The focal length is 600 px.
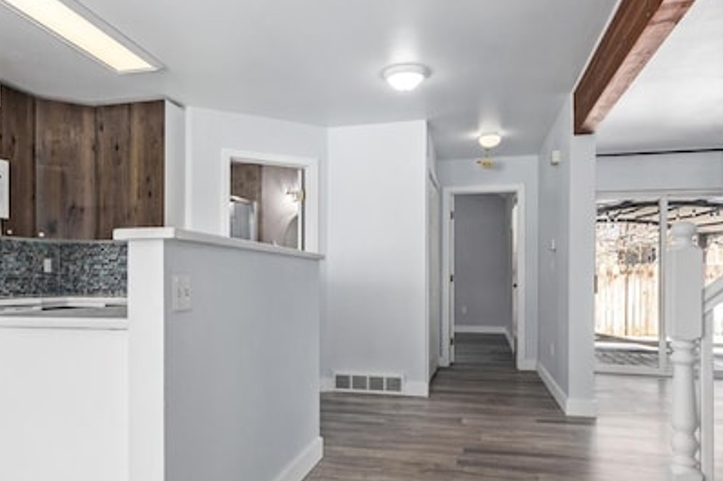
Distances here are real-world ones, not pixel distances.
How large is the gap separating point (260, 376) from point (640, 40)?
222cm

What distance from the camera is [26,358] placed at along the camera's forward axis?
71.1 inches

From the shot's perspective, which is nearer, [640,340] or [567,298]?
[567,298]

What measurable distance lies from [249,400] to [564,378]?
3.19 m

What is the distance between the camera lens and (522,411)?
4.61 meters

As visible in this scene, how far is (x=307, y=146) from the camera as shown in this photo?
5339 mm

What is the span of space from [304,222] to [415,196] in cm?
101

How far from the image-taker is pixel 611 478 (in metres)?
3.12

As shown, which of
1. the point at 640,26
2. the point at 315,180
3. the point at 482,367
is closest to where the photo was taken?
the point at 640,26

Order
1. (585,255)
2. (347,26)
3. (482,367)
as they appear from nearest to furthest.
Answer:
(347,26)
(585,255)
(482,367)

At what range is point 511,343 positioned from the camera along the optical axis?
862 cm

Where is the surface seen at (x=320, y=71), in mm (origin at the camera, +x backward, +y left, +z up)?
(-3971, 279, 1111)

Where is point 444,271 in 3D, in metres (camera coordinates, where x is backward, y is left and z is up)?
(-6.87, -0.92, -0.36)

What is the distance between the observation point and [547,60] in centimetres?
384

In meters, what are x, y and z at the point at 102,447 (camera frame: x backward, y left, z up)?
(-1.75, 0.80, -0.64)

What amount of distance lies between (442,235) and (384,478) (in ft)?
13.5

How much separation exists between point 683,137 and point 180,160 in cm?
457

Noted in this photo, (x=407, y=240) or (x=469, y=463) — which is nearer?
(x=469, y=463)

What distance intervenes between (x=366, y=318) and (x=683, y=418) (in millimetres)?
3377

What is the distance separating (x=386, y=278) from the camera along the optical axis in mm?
5277

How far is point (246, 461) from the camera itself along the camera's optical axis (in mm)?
2292

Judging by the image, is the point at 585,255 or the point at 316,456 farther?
the point at 585,255

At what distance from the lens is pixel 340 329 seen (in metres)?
5.33
